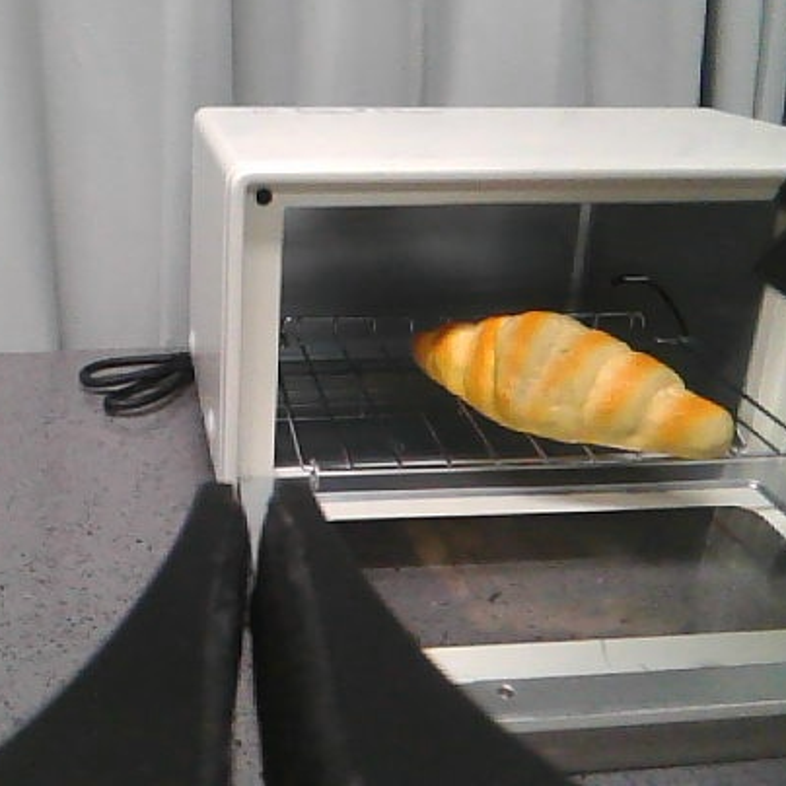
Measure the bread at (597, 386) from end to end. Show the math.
Real size ≈ 15.5 cm
Edges: (412, 343), (731, 417)
Size in the image = sqrt((731 - 412)^2 + (417 - 343)^2) = 327 px
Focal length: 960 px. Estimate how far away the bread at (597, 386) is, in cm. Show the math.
Distance = focal length * real size / size in the image = 960 * 15.5 / 327 = 45.5 cm
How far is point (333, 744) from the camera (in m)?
0.06
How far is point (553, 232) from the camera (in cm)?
67.4
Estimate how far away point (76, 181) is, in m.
0.72
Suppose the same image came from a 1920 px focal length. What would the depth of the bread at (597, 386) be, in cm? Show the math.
Distance = focal length * real size / size in the image = 1920 * 15.5 / 327 = 91.0 cm
